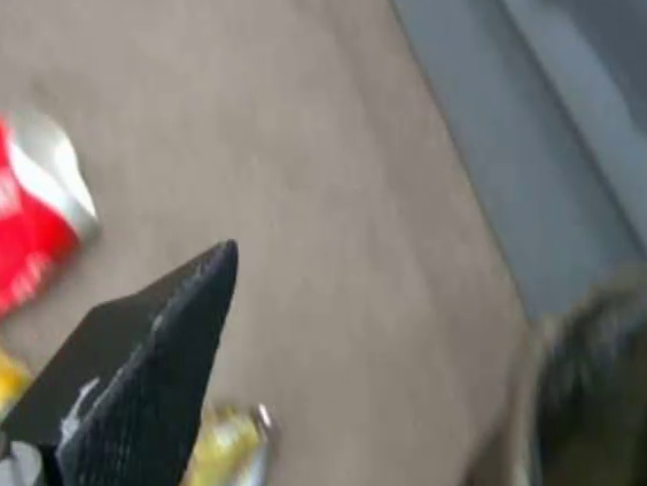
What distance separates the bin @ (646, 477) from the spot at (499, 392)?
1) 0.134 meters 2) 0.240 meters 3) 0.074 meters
2
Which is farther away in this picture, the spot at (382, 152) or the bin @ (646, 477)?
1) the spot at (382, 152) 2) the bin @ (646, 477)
1
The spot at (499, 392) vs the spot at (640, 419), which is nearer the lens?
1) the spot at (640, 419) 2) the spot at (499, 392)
1
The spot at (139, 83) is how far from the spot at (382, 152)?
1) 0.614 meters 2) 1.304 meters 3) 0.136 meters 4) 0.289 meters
4
